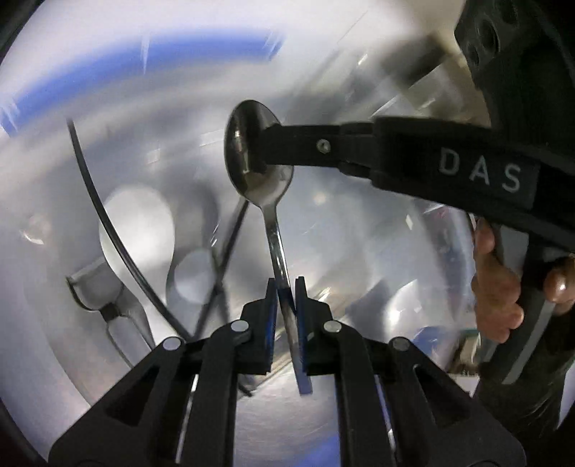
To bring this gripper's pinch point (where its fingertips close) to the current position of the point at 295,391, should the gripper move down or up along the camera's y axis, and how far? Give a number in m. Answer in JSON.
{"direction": "down", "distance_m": 0.127}

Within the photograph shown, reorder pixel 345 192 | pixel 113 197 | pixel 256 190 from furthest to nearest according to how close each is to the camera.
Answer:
pixel 345 192, pixel 113 197, pixel 256 190

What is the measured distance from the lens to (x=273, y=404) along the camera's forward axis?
17.0cm

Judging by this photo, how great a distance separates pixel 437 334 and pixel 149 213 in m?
0.49

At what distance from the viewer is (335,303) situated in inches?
9.17

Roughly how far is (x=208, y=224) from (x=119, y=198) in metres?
0.09

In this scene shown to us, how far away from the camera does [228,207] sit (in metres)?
0.21

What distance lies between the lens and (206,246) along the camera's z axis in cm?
18.7

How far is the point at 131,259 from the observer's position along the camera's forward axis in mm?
153

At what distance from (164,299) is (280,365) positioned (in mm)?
124

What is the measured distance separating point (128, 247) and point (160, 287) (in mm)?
45

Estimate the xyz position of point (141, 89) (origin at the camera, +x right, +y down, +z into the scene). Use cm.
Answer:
(-14.4, -14.1, 15.0)

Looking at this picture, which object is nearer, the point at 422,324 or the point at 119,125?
the point at 119,125

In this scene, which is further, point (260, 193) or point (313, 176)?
point (313, 176)

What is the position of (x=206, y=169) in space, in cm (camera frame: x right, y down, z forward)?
(-8.0, -6.3, 20.6)

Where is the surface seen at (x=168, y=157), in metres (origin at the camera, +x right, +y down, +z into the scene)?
(-0.118, -0.074, 0.190)

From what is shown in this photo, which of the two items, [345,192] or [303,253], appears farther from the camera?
[345,192]

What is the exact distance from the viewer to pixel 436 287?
35.0cm

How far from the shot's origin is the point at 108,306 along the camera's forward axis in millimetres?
133

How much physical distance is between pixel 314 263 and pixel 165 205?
160 millimetres

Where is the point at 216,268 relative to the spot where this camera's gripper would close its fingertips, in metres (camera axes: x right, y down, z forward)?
(-0.062, -0.003, 0.057)

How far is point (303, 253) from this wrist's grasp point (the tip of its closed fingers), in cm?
10.2

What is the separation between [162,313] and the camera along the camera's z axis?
0.15 m

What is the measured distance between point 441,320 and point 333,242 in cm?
31.5

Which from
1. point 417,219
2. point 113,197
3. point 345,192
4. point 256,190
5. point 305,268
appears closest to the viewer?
point 256,190

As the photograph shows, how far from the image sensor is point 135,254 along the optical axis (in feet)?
0.51

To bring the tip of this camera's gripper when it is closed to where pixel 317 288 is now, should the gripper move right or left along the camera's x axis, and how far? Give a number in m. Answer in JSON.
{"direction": "right", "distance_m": 0.033}
